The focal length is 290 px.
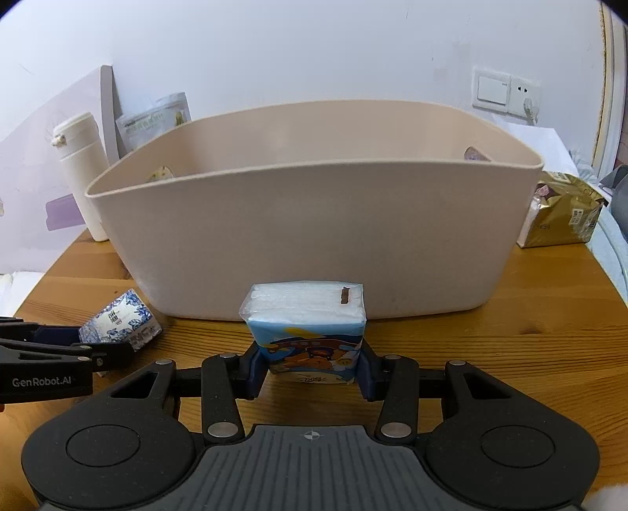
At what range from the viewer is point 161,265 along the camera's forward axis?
0.158m

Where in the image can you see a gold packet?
(565, 216)

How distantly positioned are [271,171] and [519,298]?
21.6cm

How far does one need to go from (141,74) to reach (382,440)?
749mm

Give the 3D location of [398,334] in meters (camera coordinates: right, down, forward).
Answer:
(0.059, 0.039, 0.189)

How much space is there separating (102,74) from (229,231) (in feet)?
2.225

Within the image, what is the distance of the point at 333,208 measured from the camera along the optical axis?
0.125 m

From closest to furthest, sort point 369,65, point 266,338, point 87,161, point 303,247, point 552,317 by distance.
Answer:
point 266,338, point 303,247, point 552,317, point 87,161, point 369,65

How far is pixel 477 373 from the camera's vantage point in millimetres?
79

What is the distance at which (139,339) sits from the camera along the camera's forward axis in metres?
0.184

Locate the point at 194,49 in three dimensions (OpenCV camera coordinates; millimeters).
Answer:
(-240, -463, 429)

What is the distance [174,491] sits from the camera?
37mm

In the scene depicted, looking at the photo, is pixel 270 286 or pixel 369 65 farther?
pixel 369 65

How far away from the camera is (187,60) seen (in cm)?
44.5

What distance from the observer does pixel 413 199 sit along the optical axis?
12.0 cm

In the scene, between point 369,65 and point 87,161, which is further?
point 369,65

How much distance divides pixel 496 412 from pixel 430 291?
117mm

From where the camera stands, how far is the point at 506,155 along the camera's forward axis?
16.5cm
